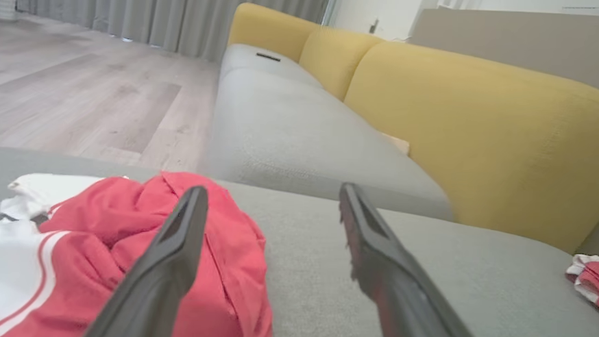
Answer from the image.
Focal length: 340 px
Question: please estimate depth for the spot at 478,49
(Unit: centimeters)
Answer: 140.3 cm

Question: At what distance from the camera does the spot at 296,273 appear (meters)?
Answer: 0.324 m

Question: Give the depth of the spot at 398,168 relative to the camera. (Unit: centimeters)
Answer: 86.2 cm

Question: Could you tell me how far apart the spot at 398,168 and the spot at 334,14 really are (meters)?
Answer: 2.818 m

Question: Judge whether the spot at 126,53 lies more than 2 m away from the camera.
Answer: Yes

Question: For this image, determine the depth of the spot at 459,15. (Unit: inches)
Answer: 61.3 in

